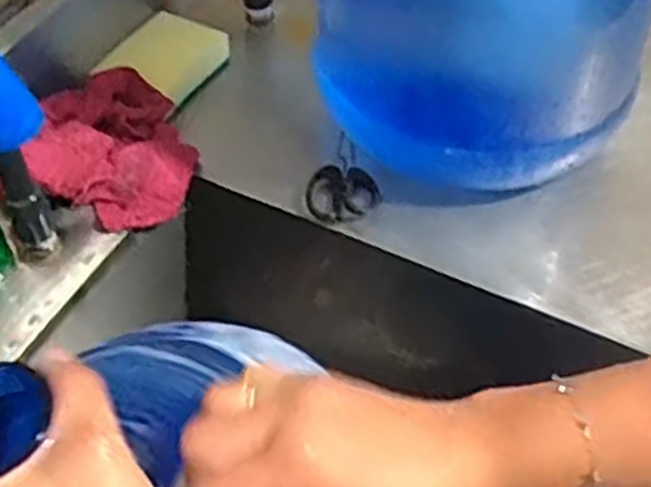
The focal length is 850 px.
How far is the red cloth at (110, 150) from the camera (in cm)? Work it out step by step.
Endpoints: (87, 78), (160, 224)
True size ≈ 12.7 cm
Size in the image = sqrt((160 - 87)^2 + (224 - 78)^2) = 163 px
Depth = focal length * true size / size in the image = 850 * 12.7 / 163 = 66.2 cm
